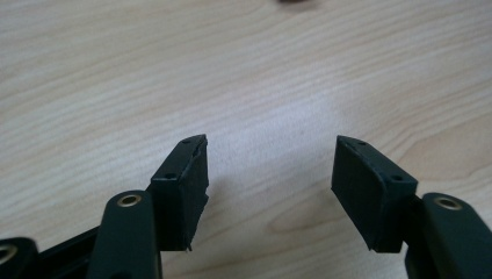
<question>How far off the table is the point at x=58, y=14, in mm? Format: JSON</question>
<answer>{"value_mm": 0}</answer>
